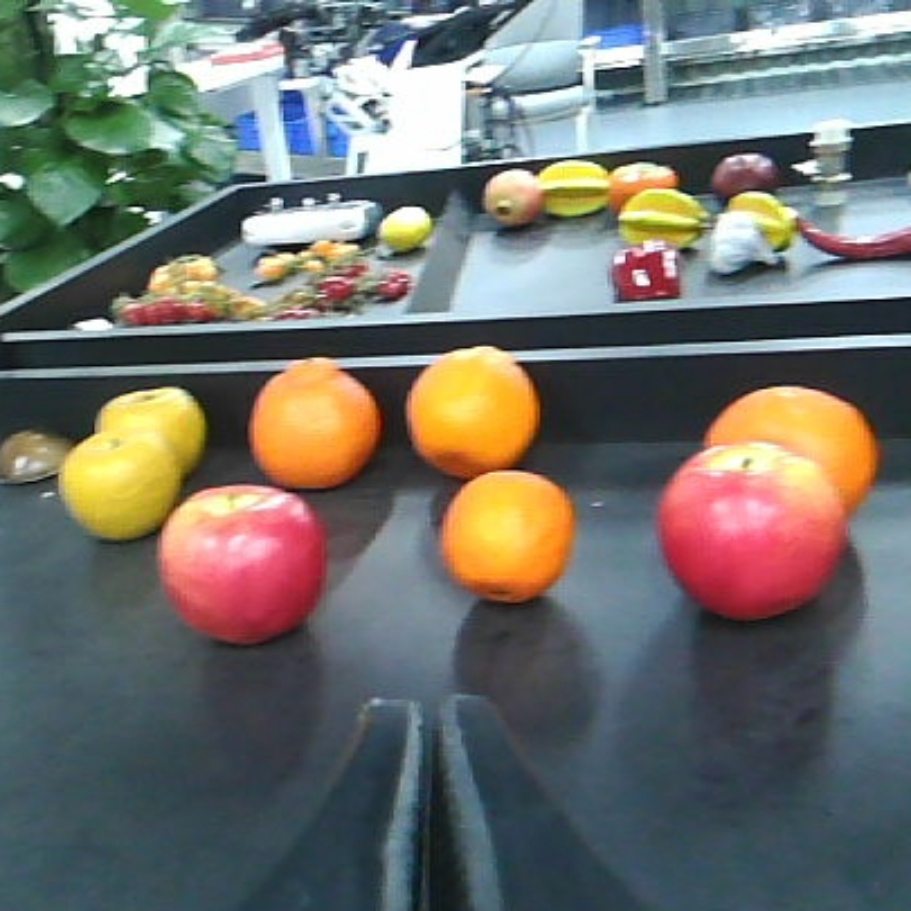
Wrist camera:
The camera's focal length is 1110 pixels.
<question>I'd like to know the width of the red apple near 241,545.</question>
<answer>About 94 mm</answer>
